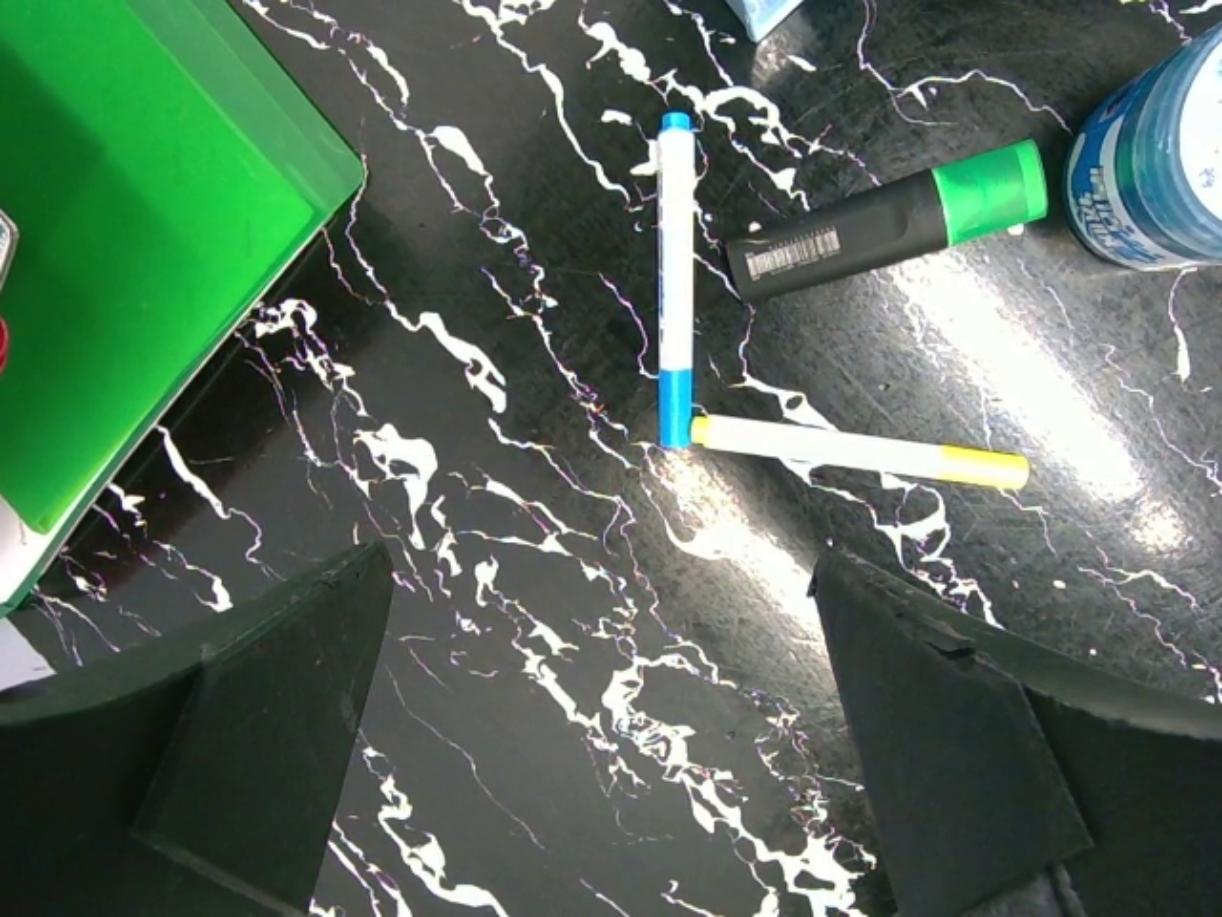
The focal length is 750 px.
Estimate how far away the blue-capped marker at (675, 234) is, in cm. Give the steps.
True size ~ 12.1 cm
Edges: (675, 113), (675, 446)
Size in the image = 446 - 113 = 333 px
Depth = focal length * true size / size in the image = 750 * 12.1 / 333 = 27.3 cm
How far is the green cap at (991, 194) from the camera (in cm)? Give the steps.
True size ~ 2.5 cm
Edges: (980, 156), (1002, 227)
Size in the image = sqrt((1002 - 980)**2 + (227 - 156)**2) = 74 px
Depth = focal length * true size / size in the image = 750 * 2.5 / 74 = 25.3 cm
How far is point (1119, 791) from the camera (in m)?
0.06
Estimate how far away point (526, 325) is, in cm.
30.3
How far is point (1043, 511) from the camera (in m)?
0.28
